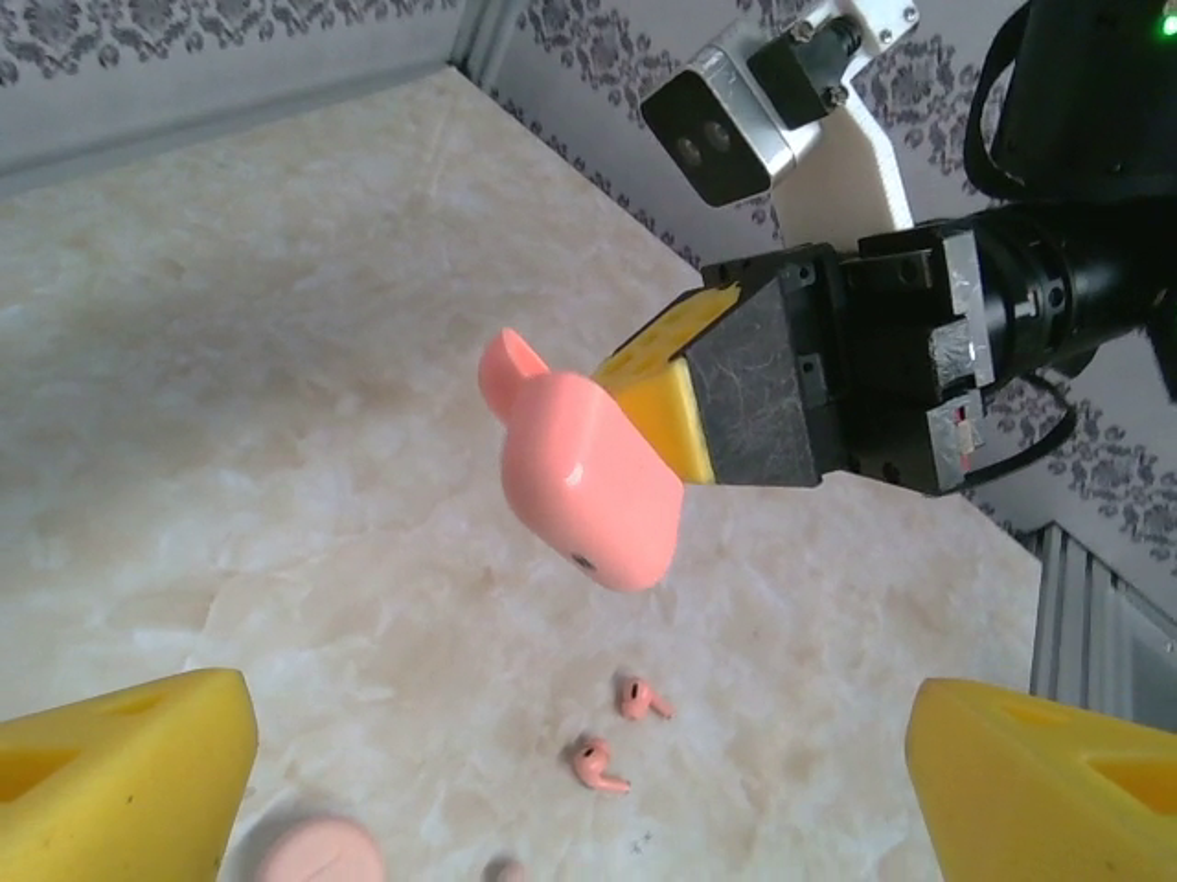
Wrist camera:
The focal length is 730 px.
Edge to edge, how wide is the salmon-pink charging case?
3 cm

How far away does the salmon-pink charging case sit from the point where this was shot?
15 cm

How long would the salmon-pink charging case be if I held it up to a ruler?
6 cm

